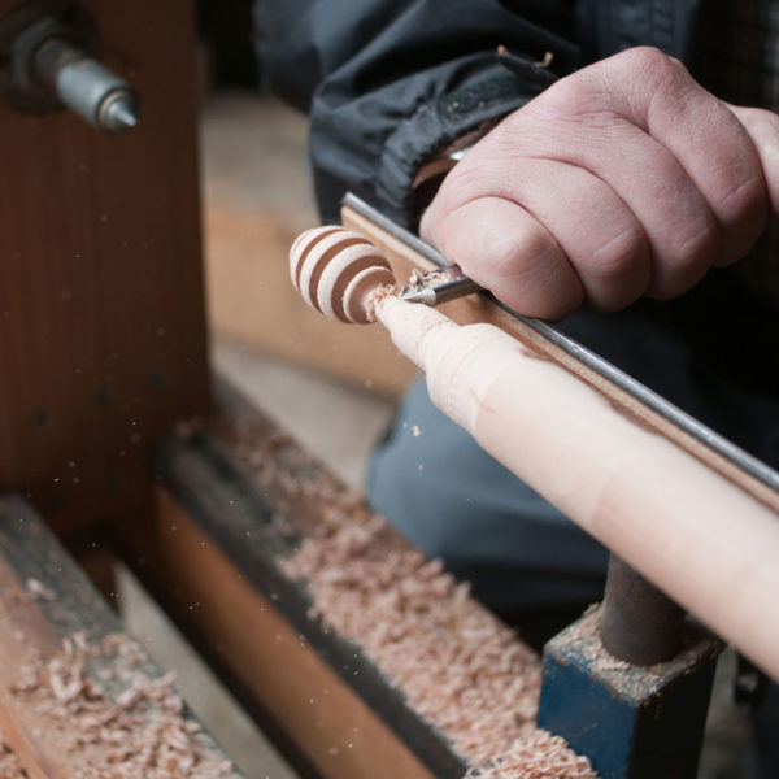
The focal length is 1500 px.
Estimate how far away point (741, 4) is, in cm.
90.2
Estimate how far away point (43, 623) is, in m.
0.787
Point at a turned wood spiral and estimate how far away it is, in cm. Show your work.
Position in the image: (338, 272)
Edges: (296, 239), (368, 295)
Span in pixels = sqrt((368 - 296)^2 + (295 - 239)^2) = 91 px
Physical span ≈ 3.8 cm
Distance from the camera = focal length * physical span / span in pixels = 1500 * 3.8 / 91 = 62.6 cm
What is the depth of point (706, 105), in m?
0.664
